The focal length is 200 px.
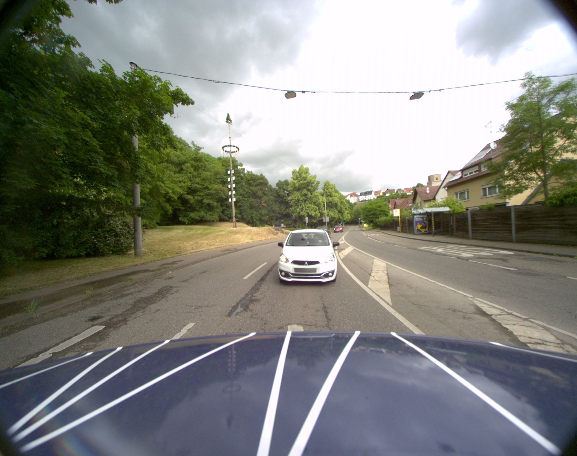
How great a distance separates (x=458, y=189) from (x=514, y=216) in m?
21.6

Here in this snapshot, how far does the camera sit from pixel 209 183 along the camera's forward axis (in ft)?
124

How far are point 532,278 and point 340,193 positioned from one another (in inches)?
2602

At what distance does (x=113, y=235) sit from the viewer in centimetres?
1050

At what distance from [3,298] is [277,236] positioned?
24.1m

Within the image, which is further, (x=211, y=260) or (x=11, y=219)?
(x=211, y=260)

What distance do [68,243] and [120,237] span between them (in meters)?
4.45

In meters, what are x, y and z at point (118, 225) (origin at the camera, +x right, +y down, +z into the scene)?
(-9.18, -0.24, 10.85)

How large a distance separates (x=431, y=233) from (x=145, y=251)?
26324 mm

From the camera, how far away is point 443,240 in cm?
1591

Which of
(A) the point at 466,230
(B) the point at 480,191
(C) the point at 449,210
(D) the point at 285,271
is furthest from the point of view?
(B) the point at 480,191

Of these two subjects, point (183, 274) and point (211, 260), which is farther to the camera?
point (211, 260)

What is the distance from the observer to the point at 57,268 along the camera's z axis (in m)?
8.09

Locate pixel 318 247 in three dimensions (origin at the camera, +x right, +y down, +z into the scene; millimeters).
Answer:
(928, 561, 6581)

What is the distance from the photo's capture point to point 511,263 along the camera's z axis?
7.82 metres

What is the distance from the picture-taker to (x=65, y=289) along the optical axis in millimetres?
5991

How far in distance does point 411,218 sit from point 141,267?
1100 inches

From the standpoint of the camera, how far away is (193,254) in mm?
12637

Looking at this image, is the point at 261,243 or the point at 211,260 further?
the point at 261,243

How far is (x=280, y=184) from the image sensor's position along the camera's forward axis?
64776 millimetres

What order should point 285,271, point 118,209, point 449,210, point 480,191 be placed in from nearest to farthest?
point 285,271
point 118,209
point 449,210
point 480,191

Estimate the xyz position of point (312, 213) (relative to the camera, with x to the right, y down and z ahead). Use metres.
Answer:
(4.86, -3.50, 42.97)

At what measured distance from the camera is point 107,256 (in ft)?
33.0
